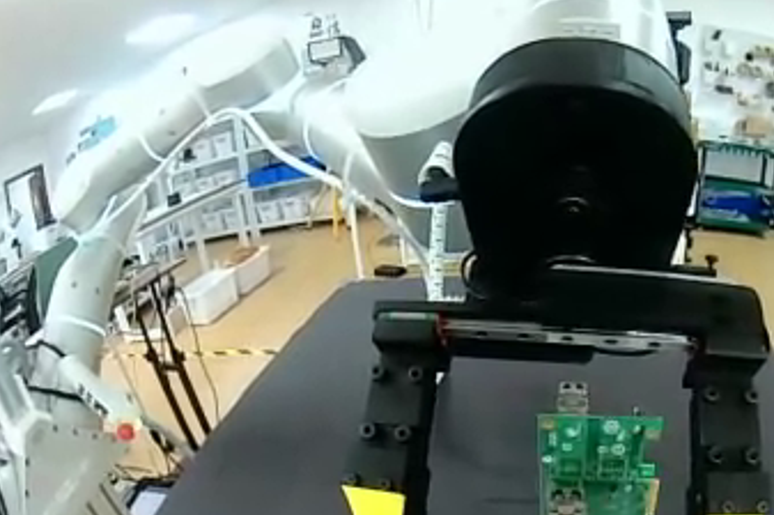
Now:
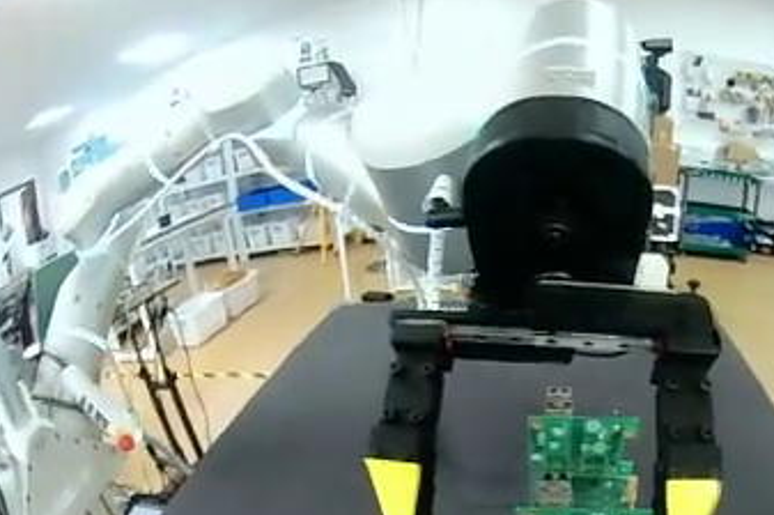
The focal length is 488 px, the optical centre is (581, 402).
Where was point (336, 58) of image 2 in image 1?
[347, 32]
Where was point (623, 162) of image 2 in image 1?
[660, 116]
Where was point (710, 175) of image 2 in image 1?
[729, 149]
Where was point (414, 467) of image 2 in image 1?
[397, 498]
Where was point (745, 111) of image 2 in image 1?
[764, 86]
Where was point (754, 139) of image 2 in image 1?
[773, 114]
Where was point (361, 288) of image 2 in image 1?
[373, 263]
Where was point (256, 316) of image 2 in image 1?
[266, 292]
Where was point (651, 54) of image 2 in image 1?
[671, 25]
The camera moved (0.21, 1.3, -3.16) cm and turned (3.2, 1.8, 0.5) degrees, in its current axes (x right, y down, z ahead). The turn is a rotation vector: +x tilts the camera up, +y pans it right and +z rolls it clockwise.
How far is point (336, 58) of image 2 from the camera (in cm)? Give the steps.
Match in image 1: (347, 32)
Lens distortion: too large to triangulate
Estimated depth ≈ 320.7 cm
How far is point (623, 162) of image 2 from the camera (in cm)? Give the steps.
Match in image 1: (660, 116)
Lens distortion: too large to triangulate
Estimated depth ≈ 13.9 cm
